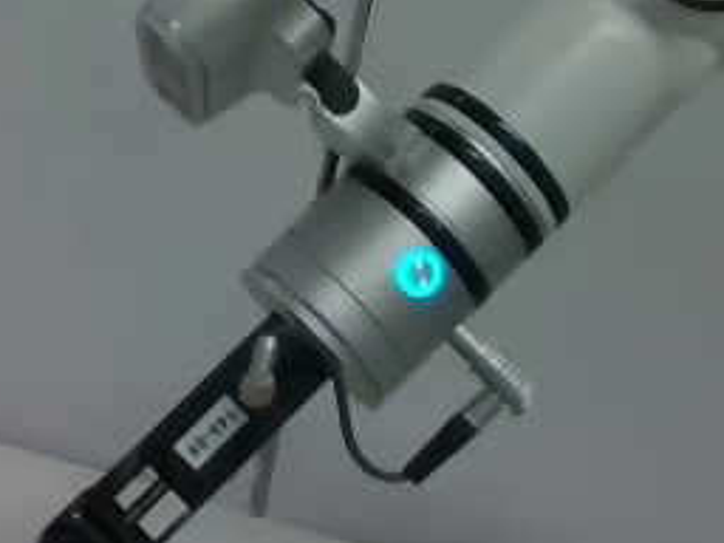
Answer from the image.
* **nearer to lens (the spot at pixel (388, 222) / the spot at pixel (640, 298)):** the spot at pixel (388, 222)
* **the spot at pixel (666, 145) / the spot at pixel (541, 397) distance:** 14 centimeters
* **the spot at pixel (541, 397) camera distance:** 86 centimeters
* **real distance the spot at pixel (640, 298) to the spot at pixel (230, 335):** 21 centimeters
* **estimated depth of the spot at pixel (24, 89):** 88 centimeters
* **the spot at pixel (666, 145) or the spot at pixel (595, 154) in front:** the spot at pixel (595, 154)
